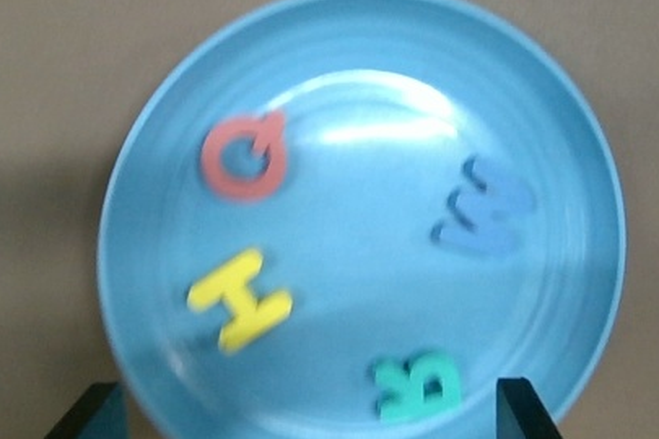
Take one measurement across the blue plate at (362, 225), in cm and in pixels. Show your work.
Actual size ≈ 19.6 cm
Opposite edges: (157, 427), (560, 72)
Apparent size = √((560 − 157)² + (427 − 72)²) = 537 px
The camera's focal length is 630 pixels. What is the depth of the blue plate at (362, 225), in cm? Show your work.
Distance from the camera = focal length × actual size / apparent size = 630 × 19.6 / 537 = 23.0 cm
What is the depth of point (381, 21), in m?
0.237
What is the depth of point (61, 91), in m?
0.236
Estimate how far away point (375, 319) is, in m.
0.253
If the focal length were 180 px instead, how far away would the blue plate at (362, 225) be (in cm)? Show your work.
Distance from the camera = focal length × actual size / apparent size = 180 × 19.6 / 537 = 6.6 cm
